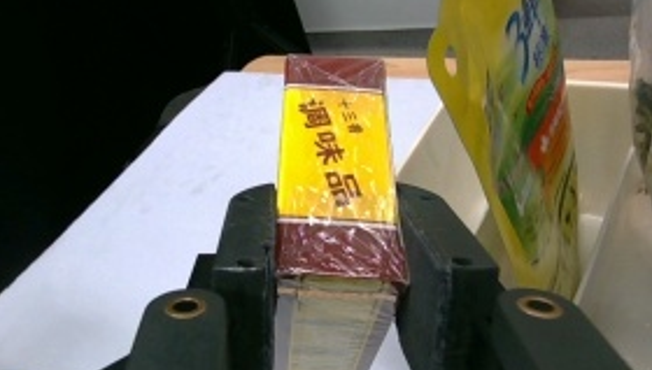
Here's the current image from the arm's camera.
### How much further from the camera does pixel [571, 261] appear to be than pixel [327, 115]?
approximately 0.114m

### I need to know if pixel [406, 17] is closer than 0.7m to the camera. Reply YES or NO.
NO

### How much distance separates the camera from pixel [5, 324]?
approximately 0.412m

### Estimate the true distance between pixel [567, 119] and pixel [406, 17].
approximately 1.475m

### How far into the scene is pixel [567, 119], counting from the camera?
approximately 0.215m

### How far is pixel [12, 152] from where the picture was taken?
approximately 1.264m

### How far is pixel [571, 261] to pixel [12, 152]?
approximately 1.395m

### Let me know the depth of pixel [343, 161].
approximately 0.103m

